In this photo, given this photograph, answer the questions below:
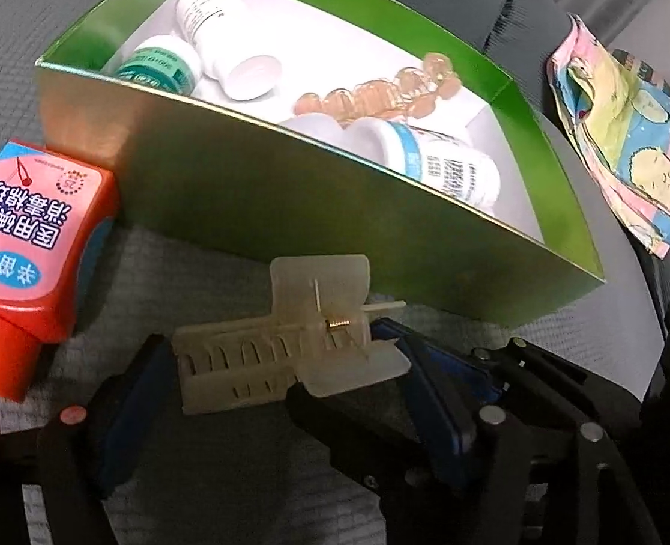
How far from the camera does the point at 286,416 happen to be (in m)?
0.128

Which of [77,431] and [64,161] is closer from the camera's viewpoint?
[77,431]

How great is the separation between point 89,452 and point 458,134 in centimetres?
33.0

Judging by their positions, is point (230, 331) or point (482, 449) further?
point (230, 331)

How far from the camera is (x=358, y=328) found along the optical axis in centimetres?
10.9

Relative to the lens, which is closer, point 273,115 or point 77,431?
point 77,431

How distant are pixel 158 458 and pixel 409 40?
0.981 feet

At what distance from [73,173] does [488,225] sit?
0.143m

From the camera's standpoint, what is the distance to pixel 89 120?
8.2 cm

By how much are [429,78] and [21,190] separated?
0.200m

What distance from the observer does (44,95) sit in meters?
0.071

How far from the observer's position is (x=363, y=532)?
0.389 ft

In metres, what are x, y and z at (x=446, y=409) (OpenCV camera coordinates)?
(0.027, 0.032, 0.081)

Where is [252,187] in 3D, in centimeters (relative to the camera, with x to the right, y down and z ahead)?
(-2.6, -2.7, 11.1)

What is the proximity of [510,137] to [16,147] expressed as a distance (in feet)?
1.020

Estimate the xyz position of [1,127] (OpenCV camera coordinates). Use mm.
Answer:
(-152, -65, 107)

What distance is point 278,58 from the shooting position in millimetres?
169

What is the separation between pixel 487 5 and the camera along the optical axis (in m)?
0.455

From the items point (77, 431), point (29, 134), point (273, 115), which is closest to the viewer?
point (77, 431)

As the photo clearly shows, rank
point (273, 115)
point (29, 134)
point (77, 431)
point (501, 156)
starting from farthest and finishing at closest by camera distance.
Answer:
1. point (501, 156)
2. point (273, 115)
3. point (29, 134)
4. point (77, 431)

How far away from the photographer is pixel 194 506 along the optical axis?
9.7 centimetres

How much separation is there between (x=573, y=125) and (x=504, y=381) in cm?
69.4

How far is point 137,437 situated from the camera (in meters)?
0.075
